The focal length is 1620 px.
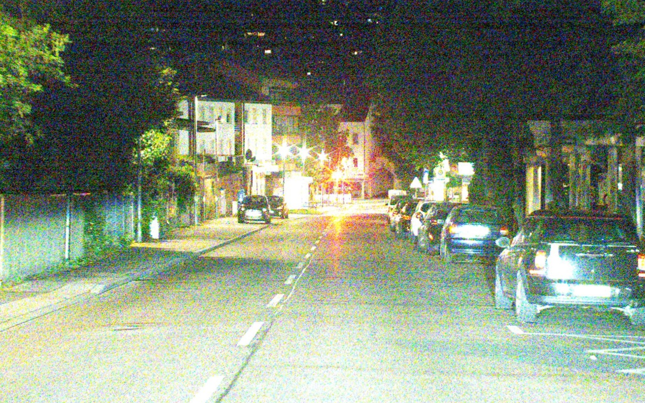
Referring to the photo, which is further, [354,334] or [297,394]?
[354,334]

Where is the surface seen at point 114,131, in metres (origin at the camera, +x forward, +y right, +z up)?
(37.55, -4.80, 1.60)

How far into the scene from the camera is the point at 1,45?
1016 inches

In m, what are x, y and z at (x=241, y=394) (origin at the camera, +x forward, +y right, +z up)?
(12.46, -0.62, -1.47)

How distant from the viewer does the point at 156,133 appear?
140 ft

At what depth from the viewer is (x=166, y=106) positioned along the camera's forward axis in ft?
128

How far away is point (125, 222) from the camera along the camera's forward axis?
140ft

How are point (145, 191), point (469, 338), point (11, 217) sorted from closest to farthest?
point (469, 338)
point (11, 217)
point (145, 191)

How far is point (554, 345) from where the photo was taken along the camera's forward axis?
17.6 metres

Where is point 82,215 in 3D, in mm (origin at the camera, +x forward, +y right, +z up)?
(33125, -4881, -290)

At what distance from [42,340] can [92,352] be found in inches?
76.1

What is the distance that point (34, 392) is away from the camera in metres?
12.9

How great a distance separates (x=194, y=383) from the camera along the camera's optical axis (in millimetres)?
13325

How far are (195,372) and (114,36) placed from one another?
2254cm

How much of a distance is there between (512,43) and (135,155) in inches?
495

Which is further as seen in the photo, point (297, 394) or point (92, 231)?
point (92, 231)

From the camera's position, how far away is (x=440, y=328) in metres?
19.3

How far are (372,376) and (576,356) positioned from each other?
328cm

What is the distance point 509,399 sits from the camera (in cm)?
1244

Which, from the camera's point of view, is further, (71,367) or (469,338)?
(469,338)

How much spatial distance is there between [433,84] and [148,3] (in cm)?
1993

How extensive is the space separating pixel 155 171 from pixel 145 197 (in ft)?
4.27

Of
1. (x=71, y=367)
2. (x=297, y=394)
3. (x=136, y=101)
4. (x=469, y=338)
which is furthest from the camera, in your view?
(x=136, y=101)
